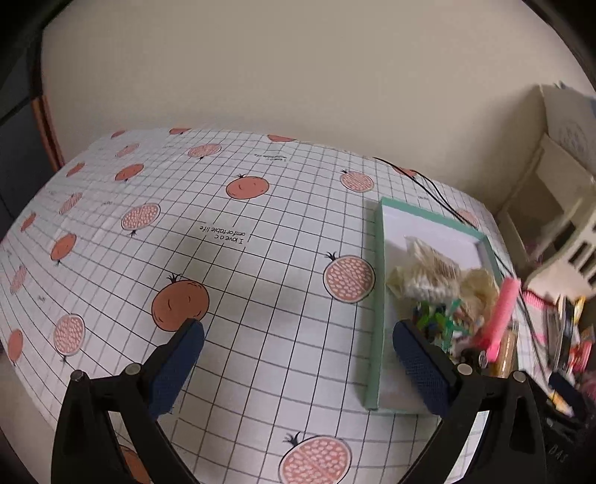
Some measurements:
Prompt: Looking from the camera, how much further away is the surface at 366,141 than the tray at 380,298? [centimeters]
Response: 24.0 cm.

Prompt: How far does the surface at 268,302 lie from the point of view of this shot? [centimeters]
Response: 24.1 cm.

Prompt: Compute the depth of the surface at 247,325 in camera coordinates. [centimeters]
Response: 22.2 cm.

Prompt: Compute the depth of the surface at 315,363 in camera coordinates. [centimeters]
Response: 20.5 cm.

